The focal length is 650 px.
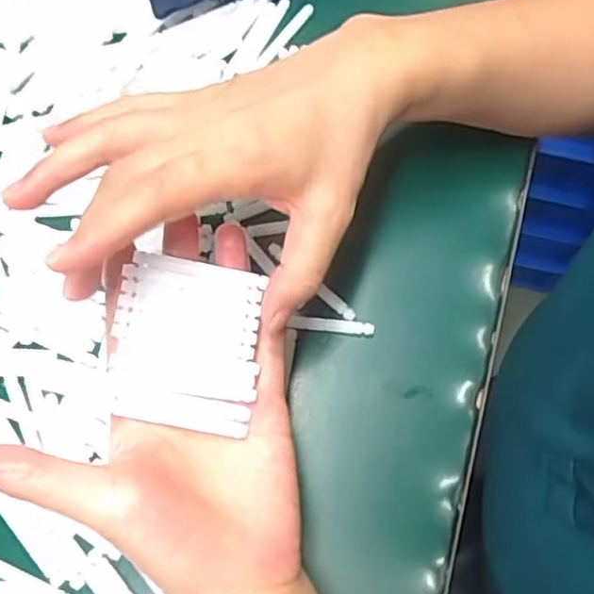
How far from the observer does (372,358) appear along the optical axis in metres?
0.33

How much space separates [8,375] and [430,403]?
21.2cm

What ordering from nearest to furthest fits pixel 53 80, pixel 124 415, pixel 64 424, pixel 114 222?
pixel 114 222, pixel 124 415, pixel 64 424, pixel 53 80

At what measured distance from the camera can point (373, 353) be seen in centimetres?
33.4

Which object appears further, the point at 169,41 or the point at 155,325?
the point at 169,41

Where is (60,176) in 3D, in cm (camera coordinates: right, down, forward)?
(-9.2, -4.7, 25.8)

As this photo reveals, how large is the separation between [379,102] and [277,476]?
0.16m

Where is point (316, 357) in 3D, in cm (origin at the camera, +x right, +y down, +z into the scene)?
(1.0, 3.2, 33.4)

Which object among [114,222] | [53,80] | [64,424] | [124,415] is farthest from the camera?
[53,80]

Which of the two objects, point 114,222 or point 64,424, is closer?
point 114,222

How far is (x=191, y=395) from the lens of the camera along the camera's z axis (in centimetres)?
26.6

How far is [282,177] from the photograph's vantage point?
25.2 cm

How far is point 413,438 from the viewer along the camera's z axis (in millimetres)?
323

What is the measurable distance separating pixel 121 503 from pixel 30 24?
299 mm

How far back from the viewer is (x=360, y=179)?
10.76 inches

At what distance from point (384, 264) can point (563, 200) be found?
575 millimetres

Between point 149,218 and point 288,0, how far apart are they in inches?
9.06

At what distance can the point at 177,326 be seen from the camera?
27.4cm

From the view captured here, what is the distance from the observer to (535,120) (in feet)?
1.11

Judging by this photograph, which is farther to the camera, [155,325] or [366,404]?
[366,404]

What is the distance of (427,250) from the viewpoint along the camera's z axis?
0.36m

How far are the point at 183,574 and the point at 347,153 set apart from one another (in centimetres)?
17.4

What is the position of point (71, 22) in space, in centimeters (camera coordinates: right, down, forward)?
(-13.4, -16.3, 39.3)
